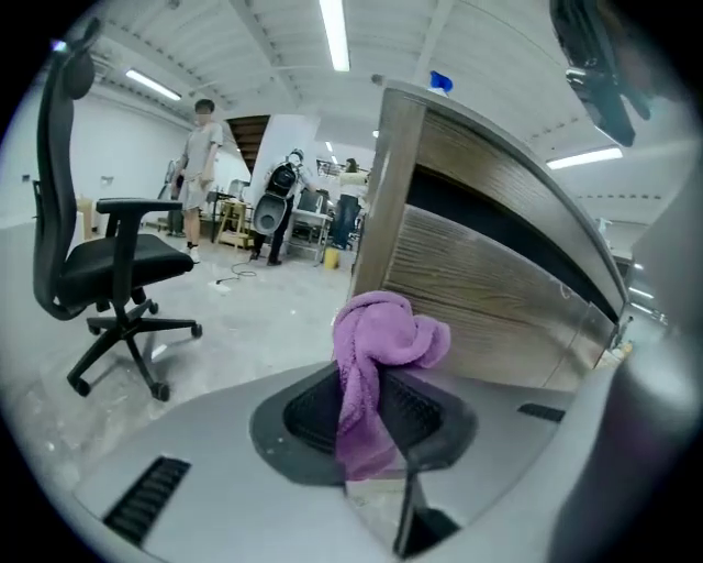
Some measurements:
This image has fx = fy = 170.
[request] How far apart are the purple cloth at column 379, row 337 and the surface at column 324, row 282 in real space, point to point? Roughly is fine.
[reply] Just about 1882 mm.
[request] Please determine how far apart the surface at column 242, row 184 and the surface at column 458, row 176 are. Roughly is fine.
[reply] About 4847 mm, straight-line.
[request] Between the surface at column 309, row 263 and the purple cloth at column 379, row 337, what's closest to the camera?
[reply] That's the purple cloth at column 379, row 337.
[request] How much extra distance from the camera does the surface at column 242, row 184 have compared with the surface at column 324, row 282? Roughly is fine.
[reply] Estimated 1365 mm.
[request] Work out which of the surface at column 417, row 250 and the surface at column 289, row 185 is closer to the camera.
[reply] The surface at column 417, row 250 is the nearer one.
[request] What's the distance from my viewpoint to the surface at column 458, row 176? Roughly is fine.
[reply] 96 mm from the camera.
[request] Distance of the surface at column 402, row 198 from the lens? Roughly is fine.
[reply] 117 mm, roughly.
